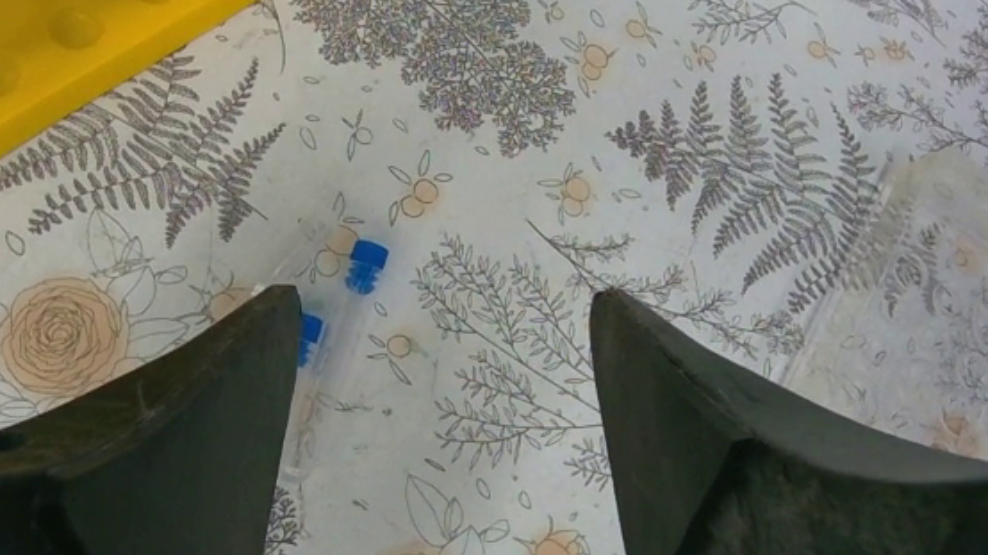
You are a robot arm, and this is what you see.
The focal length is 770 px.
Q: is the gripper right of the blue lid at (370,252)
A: Yes
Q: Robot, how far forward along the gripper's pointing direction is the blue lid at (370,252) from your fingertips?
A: Along the gripper's pointing direction, the blue lid at (370,252) lies ahead of the fingertips by 0.081 m.
